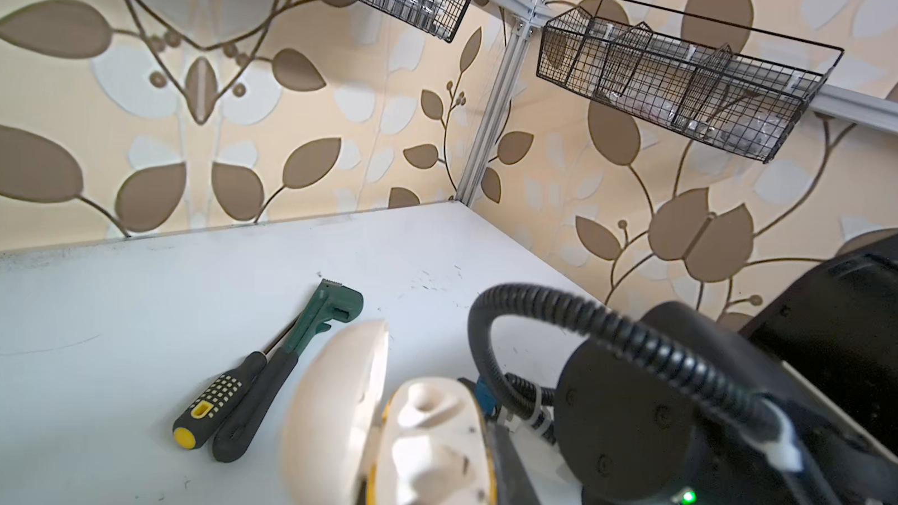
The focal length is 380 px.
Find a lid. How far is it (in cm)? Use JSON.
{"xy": [324, 465], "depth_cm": 6.4}
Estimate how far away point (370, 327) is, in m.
0.093
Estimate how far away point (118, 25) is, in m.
0.386
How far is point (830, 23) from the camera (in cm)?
51.7
